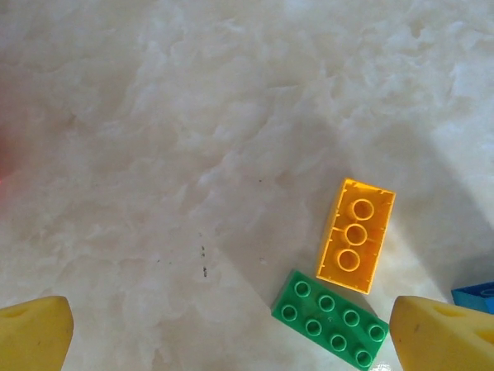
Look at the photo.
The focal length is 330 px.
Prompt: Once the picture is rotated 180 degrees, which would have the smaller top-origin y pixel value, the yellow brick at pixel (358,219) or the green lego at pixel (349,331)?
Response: the green lego

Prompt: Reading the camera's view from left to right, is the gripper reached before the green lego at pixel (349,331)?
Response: yes

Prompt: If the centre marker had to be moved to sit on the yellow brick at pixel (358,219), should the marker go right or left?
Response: right

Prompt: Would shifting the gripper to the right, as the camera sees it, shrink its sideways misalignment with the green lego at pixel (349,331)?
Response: yes

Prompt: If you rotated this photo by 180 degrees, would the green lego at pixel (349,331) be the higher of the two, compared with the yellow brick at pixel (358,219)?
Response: yes

